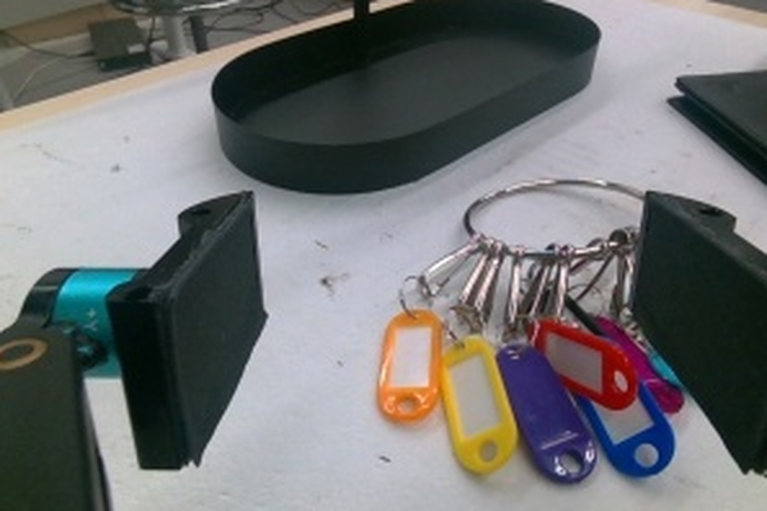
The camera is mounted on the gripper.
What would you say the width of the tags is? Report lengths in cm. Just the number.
2.0
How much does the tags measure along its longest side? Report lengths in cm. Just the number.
4.8
